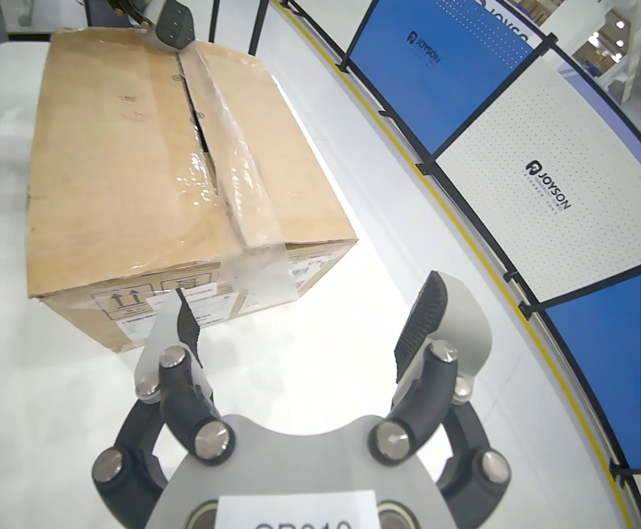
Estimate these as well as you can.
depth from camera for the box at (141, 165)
18.2 centimetres
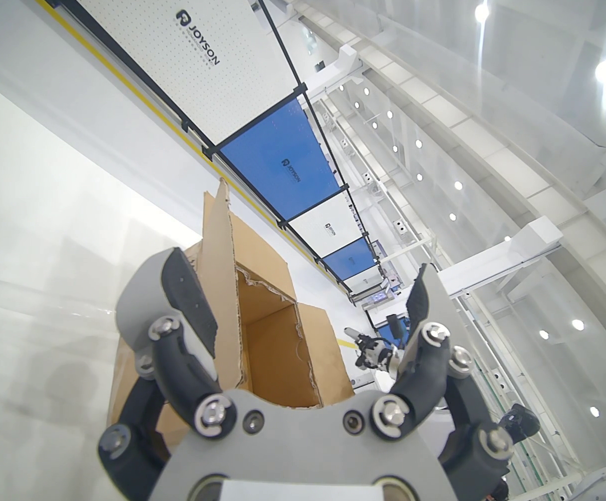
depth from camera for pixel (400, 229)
862.7 centimetres
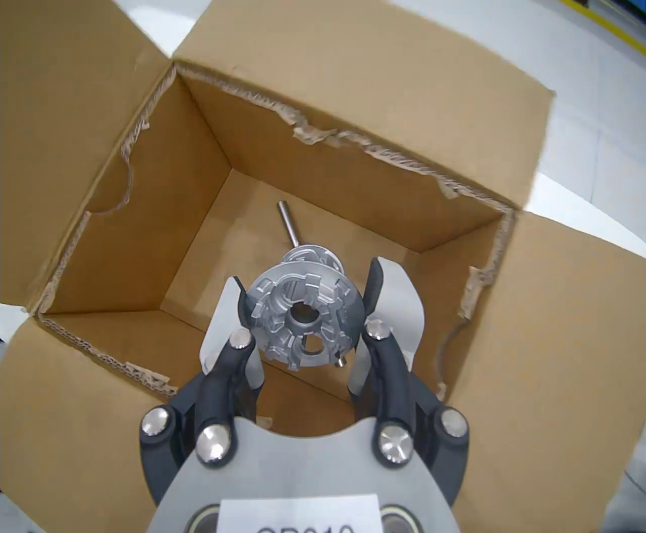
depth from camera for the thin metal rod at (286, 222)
32.6 centimetres
